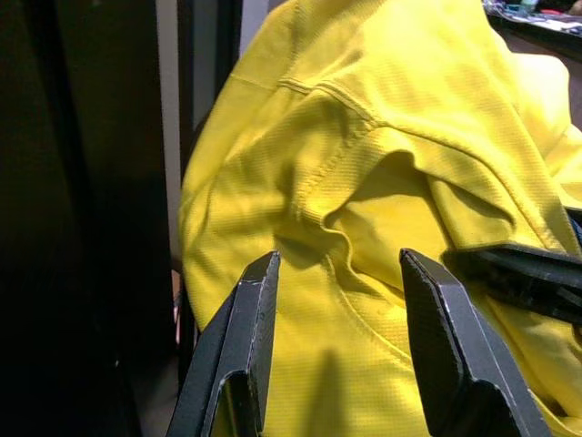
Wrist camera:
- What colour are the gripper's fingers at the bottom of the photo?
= Black or dark grey
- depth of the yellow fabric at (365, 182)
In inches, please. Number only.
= 6.7
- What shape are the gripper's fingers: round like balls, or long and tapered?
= Long and tapered
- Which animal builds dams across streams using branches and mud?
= Beavers build dams across streams using branches and mud.
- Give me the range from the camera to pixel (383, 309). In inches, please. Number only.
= 6.4
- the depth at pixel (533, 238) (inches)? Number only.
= 6.4
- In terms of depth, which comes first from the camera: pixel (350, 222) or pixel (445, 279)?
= pixel (445, 279)
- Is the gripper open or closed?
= The gripper is open, with a wide gap between its two fingers.
